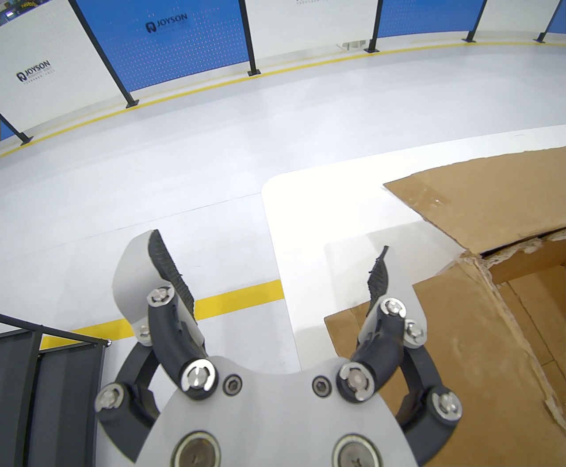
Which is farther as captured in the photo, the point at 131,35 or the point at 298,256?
the point at 131,35

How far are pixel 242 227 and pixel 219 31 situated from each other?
6.840 ft

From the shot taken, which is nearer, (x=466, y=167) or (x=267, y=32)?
(x=466, y=167)

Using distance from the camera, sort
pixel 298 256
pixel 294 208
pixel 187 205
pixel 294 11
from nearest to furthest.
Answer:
pixel 298 256, pixel 294 208, pixel 187 205, pixel 294 11

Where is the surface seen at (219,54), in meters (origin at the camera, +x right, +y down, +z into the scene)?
(-0.549, -1.860, 2.070)

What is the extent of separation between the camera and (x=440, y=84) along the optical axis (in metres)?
1.79

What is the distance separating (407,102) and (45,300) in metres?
2.84

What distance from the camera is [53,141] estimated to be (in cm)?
204.3

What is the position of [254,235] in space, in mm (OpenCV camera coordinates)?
(-107, -4, 1165)

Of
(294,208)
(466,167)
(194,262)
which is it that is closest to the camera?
(466,167)

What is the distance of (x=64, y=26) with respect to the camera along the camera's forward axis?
1596 mm

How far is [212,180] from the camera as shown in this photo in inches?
56.44

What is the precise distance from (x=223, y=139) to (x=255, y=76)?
112.3cm

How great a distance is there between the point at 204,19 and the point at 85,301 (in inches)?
98.55

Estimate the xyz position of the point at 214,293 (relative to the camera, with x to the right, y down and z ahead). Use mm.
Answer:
(-286, 273, 1018)

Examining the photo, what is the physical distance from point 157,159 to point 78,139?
1138 millimetres

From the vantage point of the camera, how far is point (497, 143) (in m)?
0.43

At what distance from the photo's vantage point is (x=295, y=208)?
38.7 centimetres

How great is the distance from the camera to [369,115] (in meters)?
1.63

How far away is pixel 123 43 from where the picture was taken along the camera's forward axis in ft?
6.02

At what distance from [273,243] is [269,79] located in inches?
95.53

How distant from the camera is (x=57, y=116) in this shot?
2172mm

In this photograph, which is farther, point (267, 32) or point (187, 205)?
point (267, 32)
